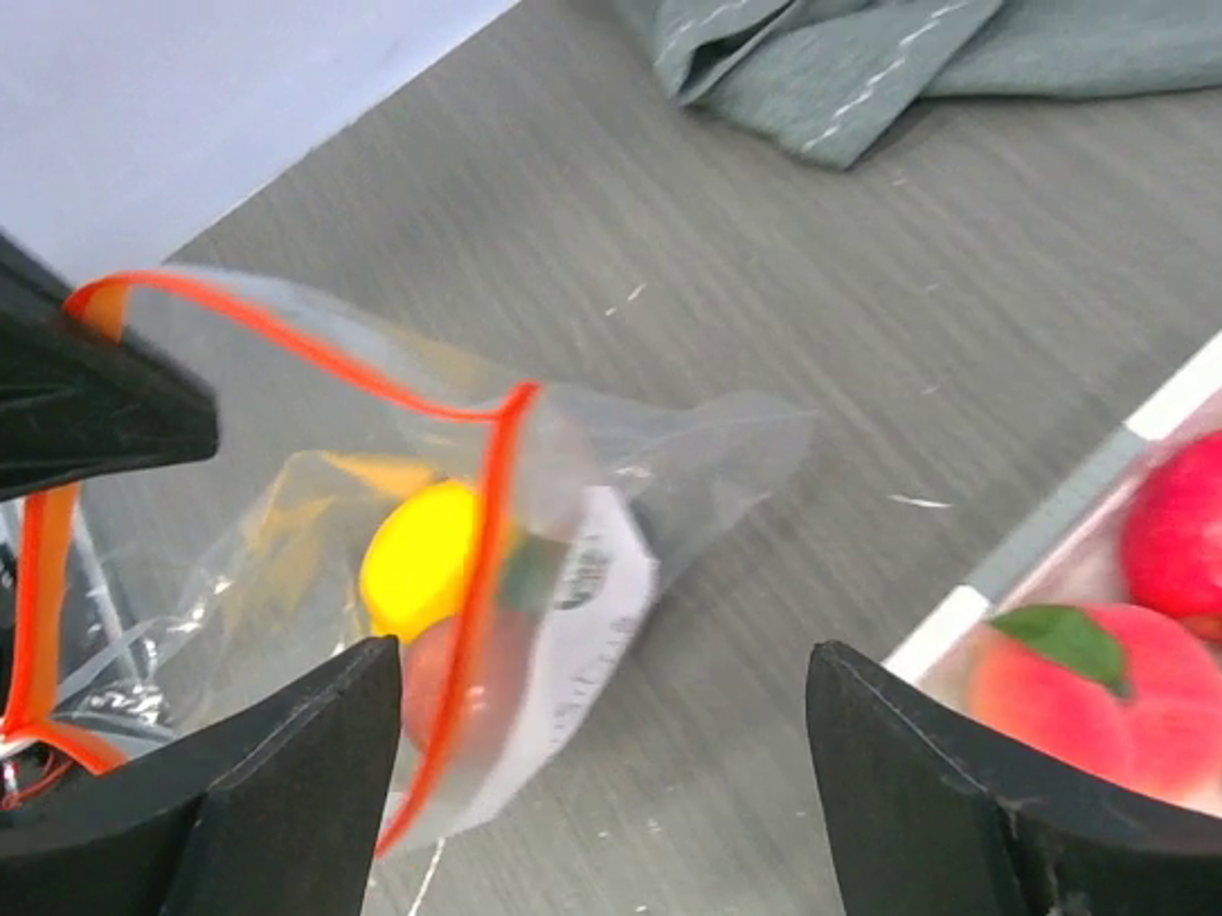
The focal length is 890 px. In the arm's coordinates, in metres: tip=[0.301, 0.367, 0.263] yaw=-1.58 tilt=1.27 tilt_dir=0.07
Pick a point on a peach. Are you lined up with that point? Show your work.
Peach: at (1153, 732)
Where the gripper would land if lowered straight down: (751, 805)
Gap right in the image ≈ 0.138 m
Gap up in the image ≈ 0.012 m
Image right, in the arm's axes = (cos(yaw), sin(yaw)) = (cos(-1.58), sin(-1.58)) = (-0.009, -1.000)
Image up, in the arm's axes = (-sin(yaw), cos(yaw)) = (1.000, -0.009)
Move = gap right × image right + gap up × image up = 0.138 × (-0.009, -1.000) + 0.012 × (1.000, -0.009) = (0.011, -0.138) m
New position = tip + move = (0.301, 0.367) + (0.011, -0.138) = (0.312, 0.229) m
Distance to move = √(0.011² + (-0.138)²) = 0.138 m
Lined up (within 0.02 m)? 0.138 ≥ 0.02, so no
